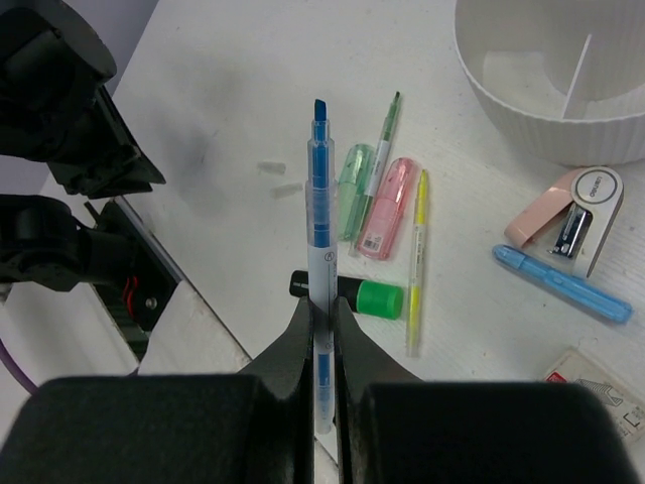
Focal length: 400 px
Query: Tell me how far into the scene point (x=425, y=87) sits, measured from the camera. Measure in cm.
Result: 32.7 cm
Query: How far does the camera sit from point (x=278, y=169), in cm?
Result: 40.1 cm
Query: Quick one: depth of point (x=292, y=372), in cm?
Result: 7.9 cm
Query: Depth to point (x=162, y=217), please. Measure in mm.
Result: 492 mm
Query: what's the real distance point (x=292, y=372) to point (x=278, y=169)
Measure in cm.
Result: 34.1 cm
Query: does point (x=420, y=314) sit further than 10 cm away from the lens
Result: yes
